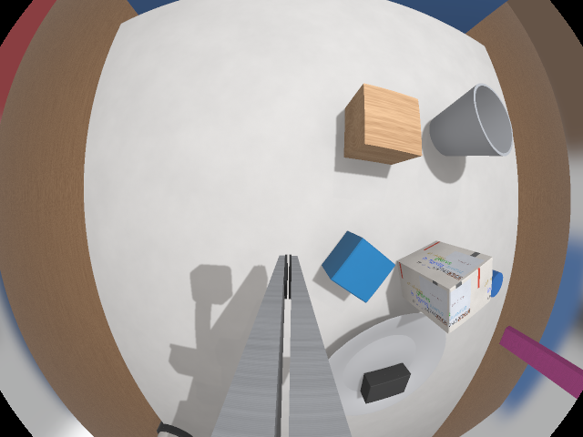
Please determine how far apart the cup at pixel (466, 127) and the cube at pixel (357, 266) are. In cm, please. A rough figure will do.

~18 cm

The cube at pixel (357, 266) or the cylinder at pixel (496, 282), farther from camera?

the cylinder

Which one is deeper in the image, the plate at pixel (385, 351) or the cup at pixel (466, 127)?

the plate

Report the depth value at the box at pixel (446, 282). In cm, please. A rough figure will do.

~14 cm

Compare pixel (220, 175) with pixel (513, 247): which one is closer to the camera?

pixel (220, 175)

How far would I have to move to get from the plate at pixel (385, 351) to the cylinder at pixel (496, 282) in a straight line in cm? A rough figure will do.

~22 cm

